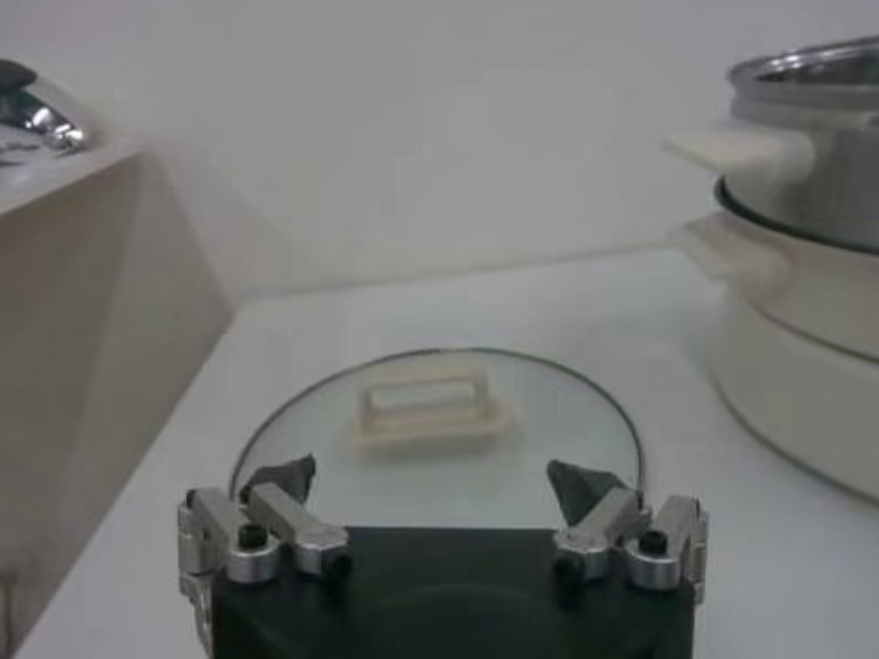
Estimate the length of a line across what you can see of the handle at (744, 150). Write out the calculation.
Actual size ≈ 7.8 cm
Edges: (669, 138), (813, 162)
Size in the image = √((813 − 669)² + (162 − 138)²) = 146 px
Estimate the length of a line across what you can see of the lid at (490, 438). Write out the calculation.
Actual size ≈ 28.7 cm
Edges: (253, 438), (636, 438)
Size in the image = 636 − 253 = 383 px
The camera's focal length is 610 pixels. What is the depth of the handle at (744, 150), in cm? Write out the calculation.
Distance = focal length × actual size ÷ size in the image = 610 × 7.8 ÷ 146 = 32.6 cm
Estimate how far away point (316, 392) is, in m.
0.524
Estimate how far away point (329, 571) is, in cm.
14.9
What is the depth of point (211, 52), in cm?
63.0
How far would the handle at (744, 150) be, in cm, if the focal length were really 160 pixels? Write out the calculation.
Distance = focal length × actual size ÷ size in the image = 160 × 7.8 ÷ 146 = 8.5 cm
